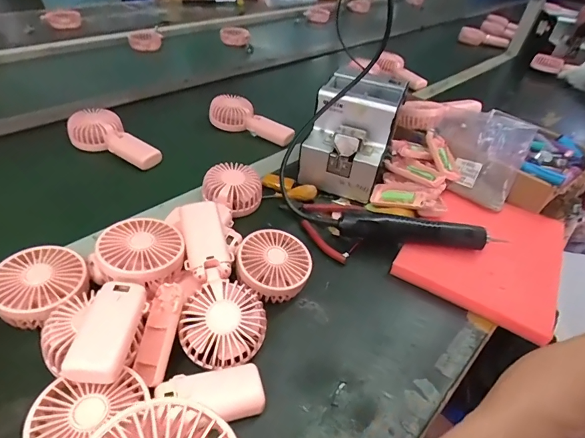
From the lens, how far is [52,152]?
2.277 feet

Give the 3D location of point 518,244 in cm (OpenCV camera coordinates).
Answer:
(30.5, 3.5, 51.7)

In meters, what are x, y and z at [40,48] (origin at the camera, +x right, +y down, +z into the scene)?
(-0.631, -0.429, 0.959)

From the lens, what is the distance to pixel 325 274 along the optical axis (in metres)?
0.494

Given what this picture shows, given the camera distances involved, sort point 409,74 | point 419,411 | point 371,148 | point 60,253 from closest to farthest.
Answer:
point 419,411 < point 60,253 < point 371,148 < point 409,74

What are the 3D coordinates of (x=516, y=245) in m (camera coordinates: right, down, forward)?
(0.303, 0.037, 0.518)

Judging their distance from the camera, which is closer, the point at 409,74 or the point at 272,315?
the point at 272,315

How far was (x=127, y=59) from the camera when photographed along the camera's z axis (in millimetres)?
1062

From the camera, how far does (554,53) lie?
105.3 centimetres

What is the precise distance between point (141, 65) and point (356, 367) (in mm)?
1027

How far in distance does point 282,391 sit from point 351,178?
32.7 centimetres

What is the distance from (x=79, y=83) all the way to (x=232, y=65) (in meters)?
0.446

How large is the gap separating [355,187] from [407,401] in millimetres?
311

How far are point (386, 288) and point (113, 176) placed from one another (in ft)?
1.867

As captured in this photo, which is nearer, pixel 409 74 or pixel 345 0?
pixel 409 74

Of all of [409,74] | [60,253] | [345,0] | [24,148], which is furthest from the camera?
[345,0]

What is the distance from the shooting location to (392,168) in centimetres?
61.5

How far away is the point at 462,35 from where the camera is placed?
1.274 meters

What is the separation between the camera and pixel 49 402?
306 millimetres

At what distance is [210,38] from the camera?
116.0 centimetres

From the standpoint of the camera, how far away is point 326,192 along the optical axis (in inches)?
24.65

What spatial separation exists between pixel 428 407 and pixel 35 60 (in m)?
1.153

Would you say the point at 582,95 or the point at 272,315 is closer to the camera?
the point at 272,315
